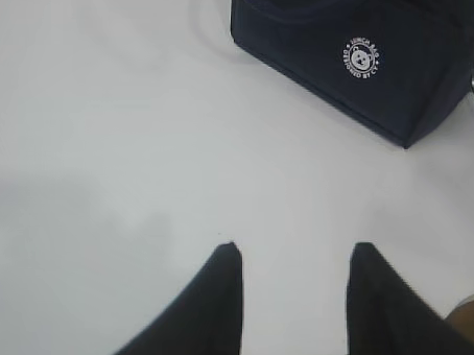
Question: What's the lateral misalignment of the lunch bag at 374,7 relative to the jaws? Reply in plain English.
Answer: My estimate is 6 centimetres right.

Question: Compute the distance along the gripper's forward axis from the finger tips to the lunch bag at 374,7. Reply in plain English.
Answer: About 29 centimetres along the axis.

